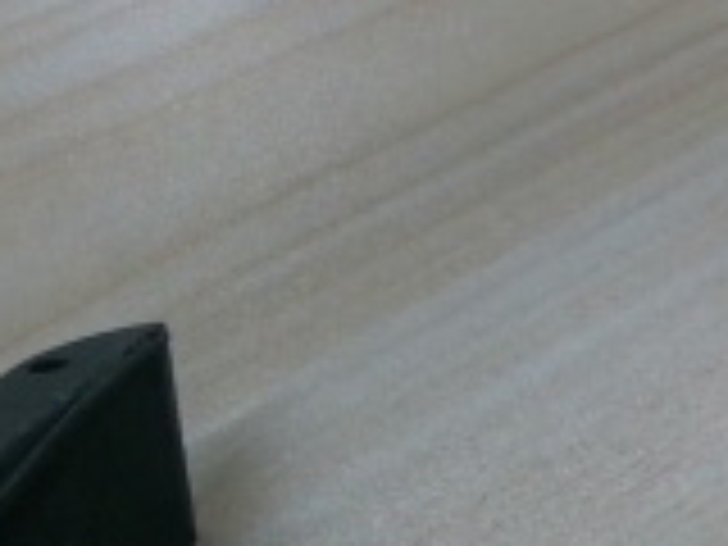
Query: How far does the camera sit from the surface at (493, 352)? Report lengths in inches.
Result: 5.0 in from the camera.
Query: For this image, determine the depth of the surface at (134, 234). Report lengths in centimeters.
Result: I'd estimate 14.7 cm.
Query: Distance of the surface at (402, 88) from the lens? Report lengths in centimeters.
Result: Roughly 15.1 cm from the viewpoint.
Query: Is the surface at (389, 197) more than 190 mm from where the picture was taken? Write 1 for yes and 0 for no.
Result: 0
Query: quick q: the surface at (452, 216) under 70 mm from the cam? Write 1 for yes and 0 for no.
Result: 0
